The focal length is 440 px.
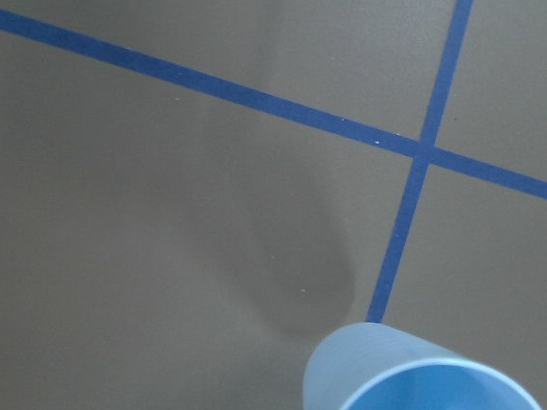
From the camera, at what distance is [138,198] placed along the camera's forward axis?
0.237 metres

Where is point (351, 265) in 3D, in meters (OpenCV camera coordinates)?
(0.045, 0.035, 0.255)

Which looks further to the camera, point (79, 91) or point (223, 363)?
point (223, 363)

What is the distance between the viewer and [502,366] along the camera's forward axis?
27.2cm

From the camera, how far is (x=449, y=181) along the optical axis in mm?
259

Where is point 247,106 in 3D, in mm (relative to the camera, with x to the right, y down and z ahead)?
(-14, -53, 241)

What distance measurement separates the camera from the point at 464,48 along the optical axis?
25.4 cm

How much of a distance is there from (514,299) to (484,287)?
0.073ft

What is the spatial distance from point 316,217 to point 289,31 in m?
0.103

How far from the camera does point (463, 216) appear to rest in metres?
0.261

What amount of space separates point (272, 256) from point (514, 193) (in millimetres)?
150

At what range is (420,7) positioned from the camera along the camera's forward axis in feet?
0.816

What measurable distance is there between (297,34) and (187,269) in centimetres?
14.1

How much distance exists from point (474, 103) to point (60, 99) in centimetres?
22.7

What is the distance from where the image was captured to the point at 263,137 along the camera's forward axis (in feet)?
0.797

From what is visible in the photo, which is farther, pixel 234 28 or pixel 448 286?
pixel 448 286

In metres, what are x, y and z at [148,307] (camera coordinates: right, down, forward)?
(-0.068, 0.056, 0.242)

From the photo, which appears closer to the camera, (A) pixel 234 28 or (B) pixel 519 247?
(A) pixel 234 28

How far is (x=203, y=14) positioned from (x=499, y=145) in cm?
18.4

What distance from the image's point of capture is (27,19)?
22.4 cm

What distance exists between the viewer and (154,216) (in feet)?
0.783
